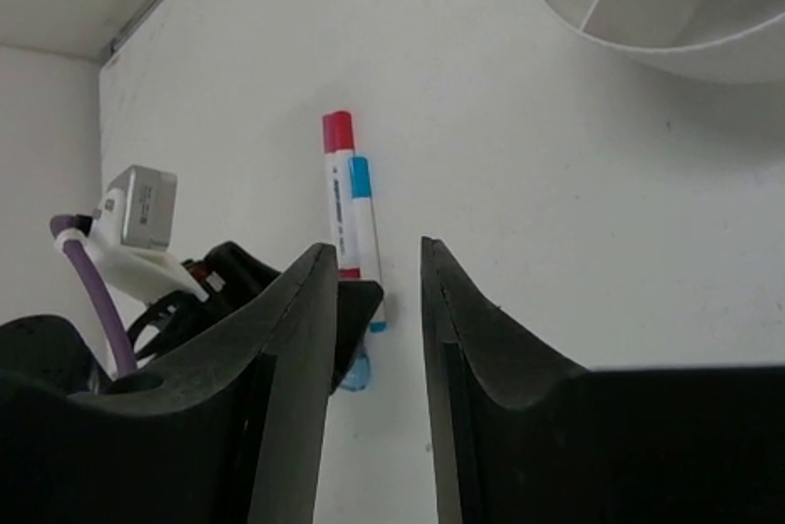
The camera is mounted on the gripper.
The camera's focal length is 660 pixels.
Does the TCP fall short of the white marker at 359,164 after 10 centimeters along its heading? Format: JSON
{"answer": true}

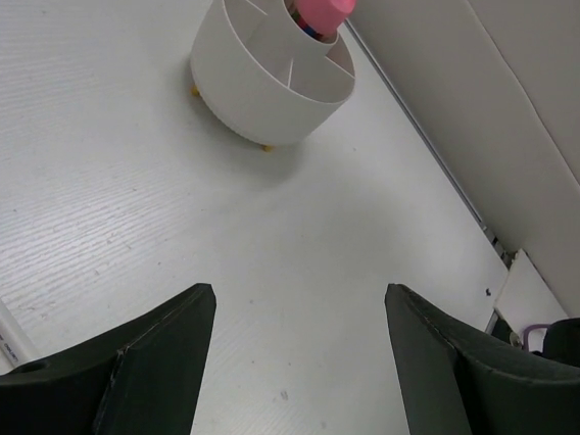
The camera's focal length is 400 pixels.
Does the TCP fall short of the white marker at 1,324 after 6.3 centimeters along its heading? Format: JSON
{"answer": false}

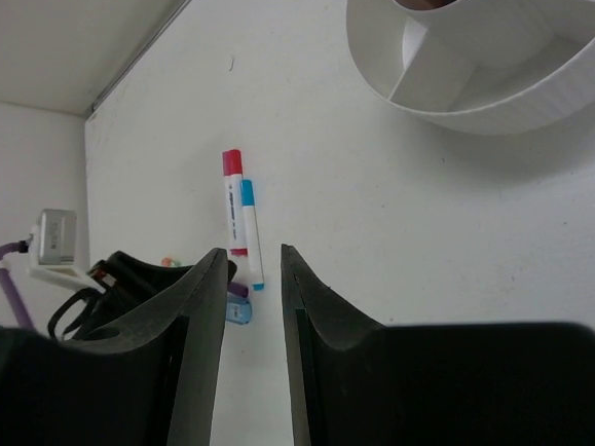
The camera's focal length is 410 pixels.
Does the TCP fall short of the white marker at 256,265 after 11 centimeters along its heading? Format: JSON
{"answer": true}

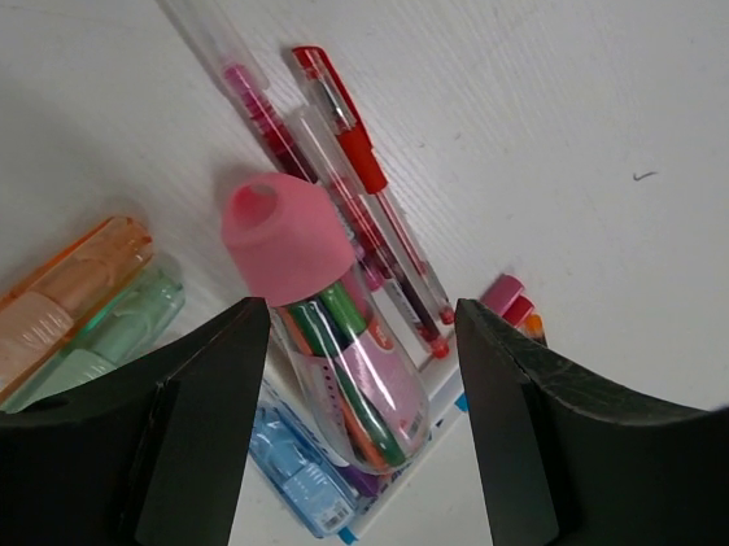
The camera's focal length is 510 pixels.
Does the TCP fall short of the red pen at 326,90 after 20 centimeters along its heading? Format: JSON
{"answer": false}

